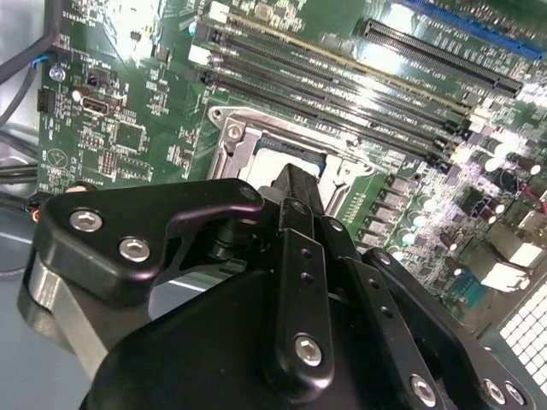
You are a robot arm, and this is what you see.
Input: In terms of distance from the camera, by what margin does the cpu at column 267, row 151 exceed the surface at column 468, row 383?
Output: Around 0.115 meters
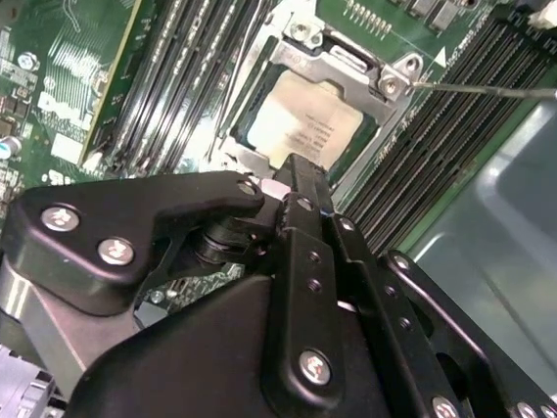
Input: In terms of distance from the camera, by what margin does the surface at column 261, row 161 exceed the surface at column 182, row 331?
Output: Around 0.122 meters
